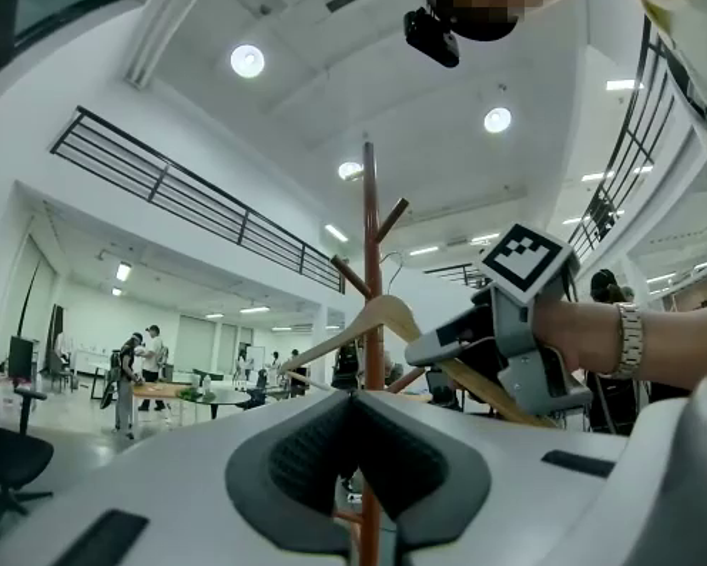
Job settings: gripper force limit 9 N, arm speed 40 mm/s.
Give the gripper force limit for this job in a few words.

9 N

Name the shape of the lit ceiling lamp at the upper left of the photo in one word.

Round

What depth would a depth sensor at the camera report for point (518, 183)? Give it in centimeters. Return JSON.

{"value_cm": 540}

From where this photo was taken, how far away is the spot at (369, 237)? Give it in centimeters. Return JSON.

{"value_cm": 41}

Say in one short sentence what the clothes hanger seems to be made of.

It seems to be made of wood.

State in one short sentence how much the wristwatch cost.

I can't tell the watch's price from the photo.

